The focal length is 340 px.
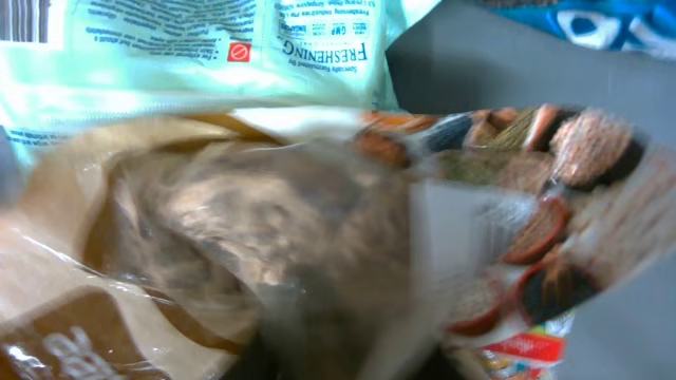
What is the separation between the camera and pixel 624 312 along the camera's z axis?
0.394 feet
